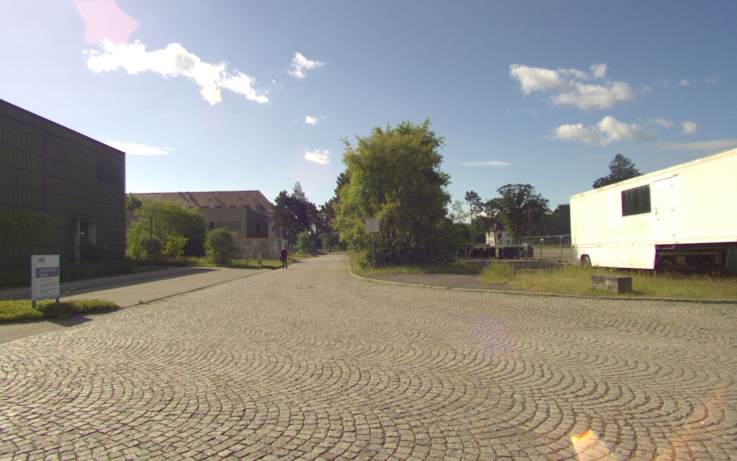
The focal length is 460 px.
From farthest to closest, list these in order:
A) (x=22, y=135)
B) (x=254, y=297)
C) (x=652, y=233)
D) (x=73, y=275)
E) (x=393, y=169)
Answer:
(x=22, y=135) → (x=393, y=169) → (x=73, y=275) → (x=652, y=233) → (x=254, y=297)

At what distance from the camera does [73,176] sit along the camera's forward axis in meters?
34.0

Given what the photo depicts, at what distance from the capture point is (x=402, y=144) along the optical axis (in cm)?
2777

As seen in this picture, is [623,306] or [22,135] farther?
[22,135]

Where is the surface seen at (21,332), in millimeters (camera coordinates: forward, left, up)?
(7994, 6243, -1789)

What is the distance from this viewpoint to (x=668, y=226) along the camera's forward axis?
15.8m

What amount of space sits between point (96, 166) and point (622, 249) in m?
37.8

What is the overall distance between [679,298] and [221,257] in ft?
107

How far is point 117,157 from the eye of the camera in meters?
40.8

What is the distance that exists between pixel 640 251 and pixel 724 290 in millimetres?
4876

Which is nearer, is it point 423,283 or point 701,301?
point 701,301

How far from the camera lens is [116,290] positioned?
17.2 meters

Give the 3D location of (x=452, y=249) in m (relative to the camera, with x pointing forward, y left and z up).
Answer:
(27.31, -4.85, -1.06)

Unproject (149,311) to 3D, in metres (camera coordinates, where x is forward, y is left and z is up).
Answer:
(10.98, 5.34, -1.91)

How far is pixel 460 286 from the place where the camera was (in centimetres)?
1675

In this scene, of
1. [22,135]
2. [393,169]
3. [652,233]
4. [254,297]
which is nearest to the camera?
[254,297]

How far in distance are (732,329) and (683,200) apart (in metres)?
7.74

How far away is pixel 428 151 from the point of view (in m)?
34.2

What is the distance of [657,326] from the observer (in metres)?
8.83

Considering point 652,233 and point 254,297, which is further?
point 652,233

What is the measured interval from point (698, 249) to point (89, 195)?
3911cm

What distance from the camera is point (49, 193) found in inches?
1220

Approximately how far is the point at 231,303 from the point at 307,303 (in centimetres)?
217
